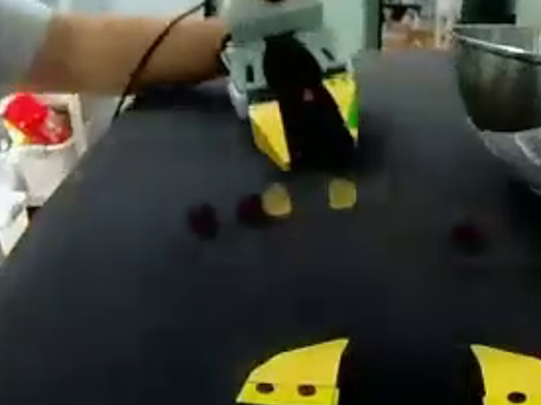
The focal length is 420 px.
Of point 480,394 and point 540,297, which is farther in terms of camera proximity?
point 540,297

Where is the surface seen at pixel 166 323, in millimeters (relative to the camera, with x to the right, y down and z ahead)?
(-41, 44, 147)

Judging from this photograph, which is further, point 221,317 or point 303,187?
point 303,187

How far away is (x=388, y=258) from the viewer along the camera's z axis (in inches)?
6.70

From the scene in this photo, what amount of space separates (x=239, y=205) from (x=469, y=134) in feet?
0.633

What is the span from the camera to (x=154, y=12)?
71.22 inches

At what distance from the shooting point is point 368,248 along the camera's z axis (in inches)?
7.02

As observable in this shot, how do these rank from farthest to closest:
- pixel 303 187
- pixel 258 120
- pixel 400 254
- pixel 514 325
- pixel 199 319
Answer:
1. pixel 258 120
2. pixel 303 187
3. pixel 400 254
4. pixel 199 319
5. pixel 514 325

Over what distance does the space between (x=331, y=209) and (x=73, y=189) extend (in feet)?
0.554

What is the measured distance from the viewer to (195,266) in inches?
7.02

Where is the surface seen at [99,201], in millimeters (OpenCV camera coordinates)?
(-105, 2, 238)

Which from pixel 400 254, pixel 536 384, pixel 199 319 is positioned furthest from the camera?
pixel 400 254

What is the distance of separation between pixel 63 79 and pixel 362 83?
352 mm

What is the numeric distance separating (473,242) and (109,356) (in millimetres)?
159

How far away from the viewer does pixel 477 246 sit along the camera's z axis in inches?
6.64

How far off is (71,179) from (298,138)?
16.3cm

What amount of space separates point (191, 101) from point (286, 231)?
0.273 m

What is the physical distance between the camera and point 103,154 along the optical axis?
30.5 cm

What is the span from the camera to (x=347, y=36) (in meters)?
1.743

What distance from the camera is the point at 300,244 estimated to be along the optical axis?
186mm

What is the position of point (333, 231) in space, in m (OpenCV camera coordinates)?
(0.029, 0.013, 0.194)

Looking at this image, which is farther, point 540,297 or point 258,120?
point 258,120

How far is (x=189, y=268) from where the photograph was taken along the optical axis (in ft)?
0.581
